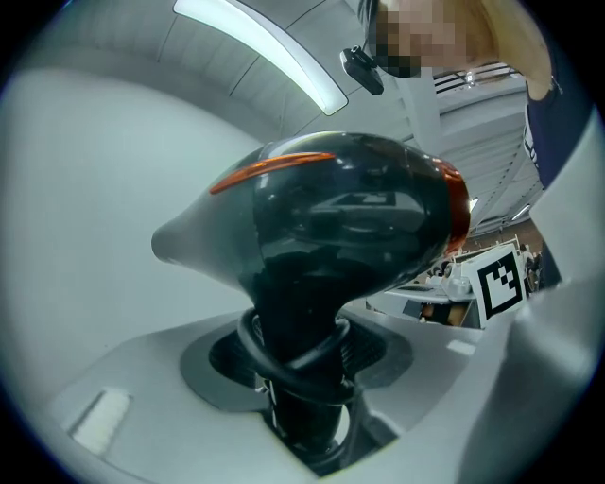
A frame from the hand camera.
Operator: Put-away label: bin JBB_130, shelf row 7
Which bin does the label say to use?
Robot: The label says to use bin JBB_130.
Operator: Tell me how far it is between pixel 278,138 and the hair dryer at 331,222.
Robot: 136.9 centimetres
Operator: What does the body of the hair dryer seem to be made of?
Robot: It seems to be made of glossy, hard plastic.
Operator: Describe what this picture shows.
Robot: A fisheye view shows a dark hair dryer with orange trim and its cord wrapped around the handle, with a person partly visible at the upper right and a black-and-white square marker in the background.
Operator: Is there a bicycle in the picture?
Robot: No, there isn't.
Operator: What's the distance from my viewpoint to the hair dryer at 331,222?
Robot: 6.2 centimetres
